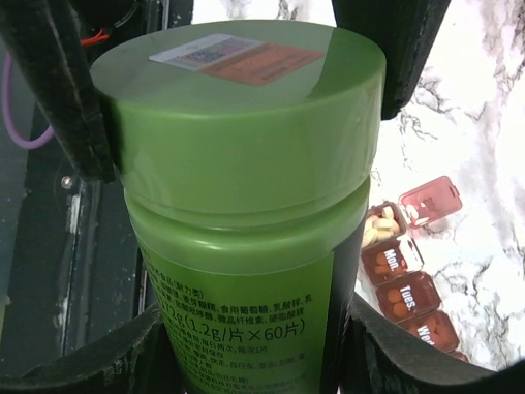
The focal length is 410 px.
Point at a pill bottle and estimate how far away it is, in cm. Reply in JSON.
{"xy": [242, 121], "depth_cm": 5.1}
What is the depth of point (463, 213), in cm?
31.0
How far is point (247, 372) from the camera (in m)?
0.088
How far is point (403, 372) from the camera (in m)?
0.068
